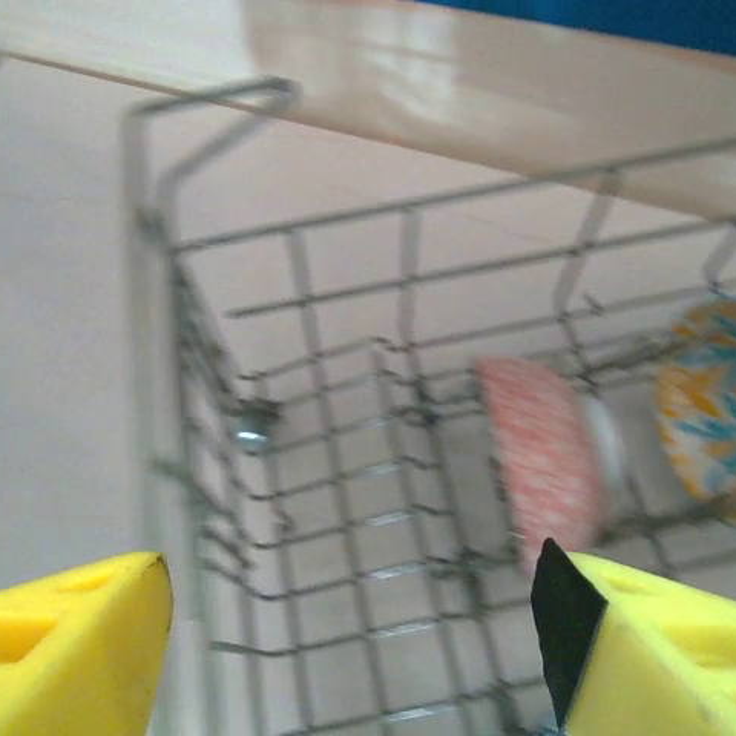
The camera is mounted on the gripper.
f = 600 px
Query: Drag the pink bowl @ <545, 462> horizontally toward the nearest side edge of the frame. Which of its sides is at the front, right or left? Format: JSON
Result: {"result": "right"}
Query: For the quickest grab of the pink bowl @ <545, 462>, should the gripper parked at the right or left edge of the picture be used? Format: JSON
Result: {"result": "right"}
